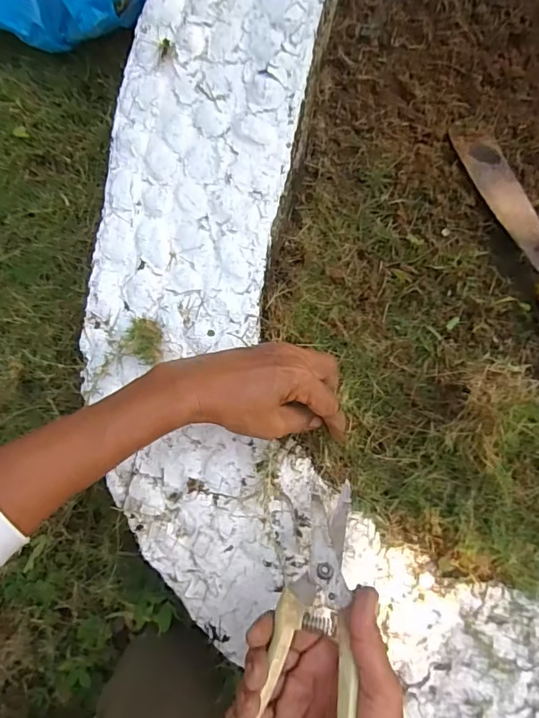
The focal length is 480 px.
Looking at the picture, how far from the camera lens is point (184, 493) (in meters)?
0.413

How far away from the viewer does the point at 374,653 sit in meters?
0.306

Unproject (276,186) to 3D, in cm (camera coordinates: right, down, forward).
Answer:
(0.5, -15.4, 42.3)

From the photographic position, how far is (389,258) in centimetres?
51.3

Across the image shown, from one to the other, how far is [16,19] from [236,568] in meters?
0.591

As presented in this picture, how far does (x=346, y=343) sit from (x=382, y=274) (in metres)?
0.092

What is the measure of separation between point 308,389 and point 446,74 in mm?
456

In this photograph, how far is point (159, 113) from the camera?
43.2 cm

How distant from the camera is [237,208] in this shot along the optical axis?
41.8 centimetres

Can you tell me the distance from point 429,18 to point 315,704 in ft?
2.306

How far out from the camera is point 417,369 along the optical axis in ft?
1.492

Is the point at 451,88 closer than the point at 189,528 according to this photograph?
No

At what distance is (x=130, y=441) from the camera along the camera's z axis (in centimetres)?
30.2

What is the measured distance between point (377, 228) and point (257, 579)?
0.367 metres

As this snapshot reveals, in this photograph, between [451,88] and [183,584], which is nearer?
[183,584]

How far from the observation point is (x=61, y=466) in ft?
0.933

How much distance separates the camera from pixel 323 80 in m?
0.505

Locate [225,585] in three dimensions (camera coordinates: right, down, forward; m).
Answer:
(-0.038, 0.189, 0.403)

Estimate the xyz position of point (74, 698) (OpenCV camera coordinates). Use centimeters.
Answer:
(-24.9, 43.1, 59.6)

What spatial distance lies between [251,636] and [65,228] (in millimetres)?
459

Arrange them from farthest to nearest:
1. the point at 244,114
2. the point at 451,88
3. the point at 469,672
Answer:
the point at 451,88 > the point at 244,114 > the point at 469,672

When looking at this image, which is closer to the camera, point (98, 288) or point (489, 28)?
point (98, 288)

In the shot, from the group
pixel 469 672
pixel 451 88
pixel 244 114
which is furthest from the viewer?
pixel 451 88
